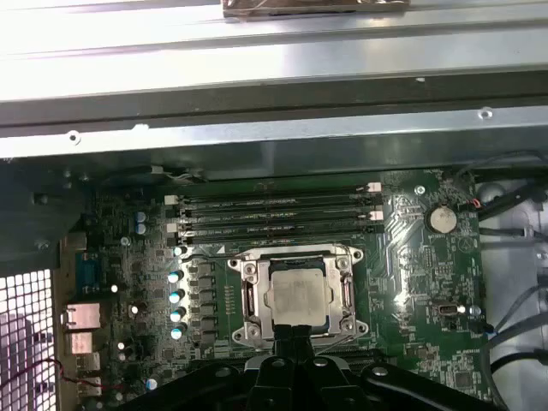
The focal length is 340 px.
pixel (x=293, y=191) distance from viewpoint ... 25.8 cm
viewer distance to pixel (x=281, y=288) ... 25.0 cm
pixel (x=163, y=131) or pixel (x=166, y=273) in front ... Pixel (x=163, y=131)
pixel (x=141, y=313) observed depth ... 25.6 cm
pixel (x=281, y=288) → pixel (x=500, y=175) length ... 20.0 cm
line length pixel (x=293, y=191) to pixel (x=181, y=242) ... 9.1 cm
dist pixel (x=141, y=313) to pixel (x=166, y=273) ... 3.6 cm
